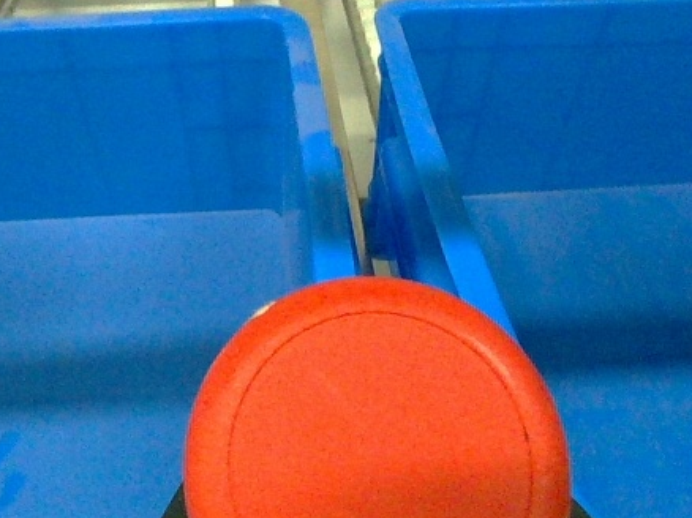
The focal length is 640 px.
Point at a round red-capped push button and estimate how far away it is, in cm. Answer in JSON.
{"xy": [376, 477], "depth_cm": 6.2}
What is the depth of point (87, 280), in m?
0.44
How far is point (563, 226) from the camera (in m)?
0.47
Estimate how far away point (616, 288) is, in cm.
44.1
